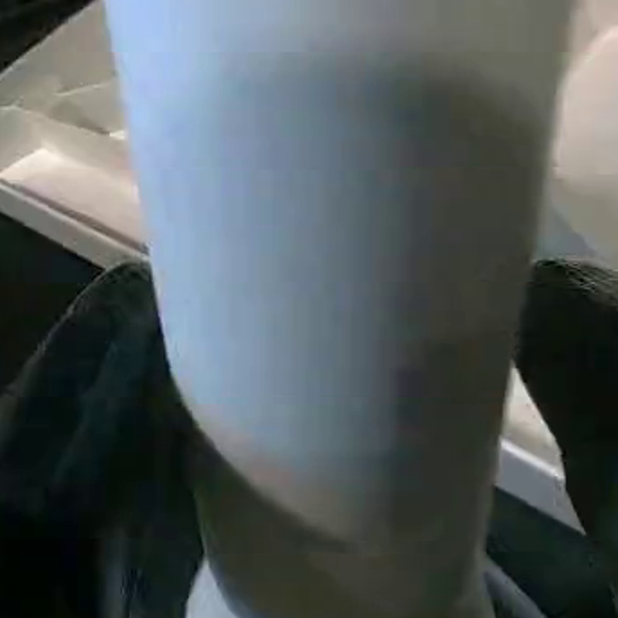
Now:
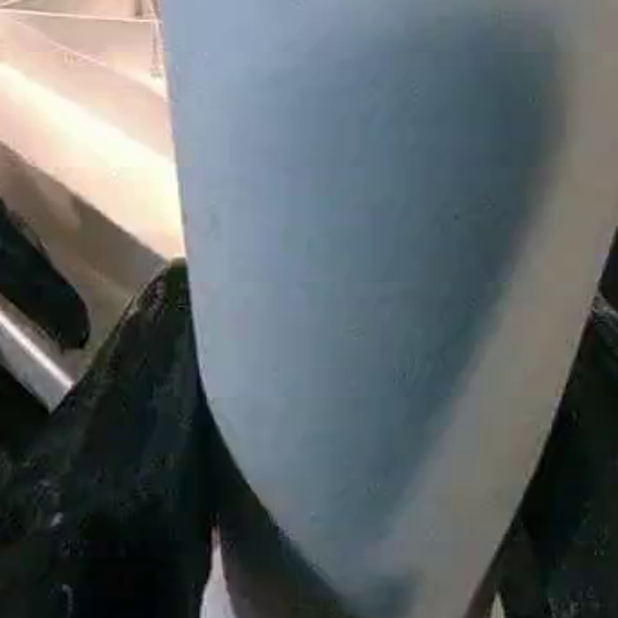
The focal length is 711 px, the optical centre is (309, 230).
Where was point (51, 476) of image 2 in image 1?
on the gripper
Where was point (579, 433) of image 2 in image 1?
on the gripper
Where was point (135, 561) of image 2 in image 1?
on the gripper
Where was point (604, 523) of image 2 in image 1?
on the gripper
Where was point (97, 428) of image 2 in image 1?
on the gripper
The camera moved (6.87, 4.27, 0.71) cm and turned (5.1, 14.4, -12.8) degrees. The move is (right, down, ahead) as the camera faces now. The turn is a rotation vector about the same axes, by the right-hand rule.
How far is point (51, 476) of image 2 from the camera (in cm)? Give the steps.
Match in image 1: it moves with the camera, so can't triangulate
Depth ≈ 6.0 cm
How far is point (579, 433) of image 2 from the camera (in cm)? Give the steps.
Match in image 1: it moves with the camera, so can't triangulate
Depth ≈ 7.1 cm
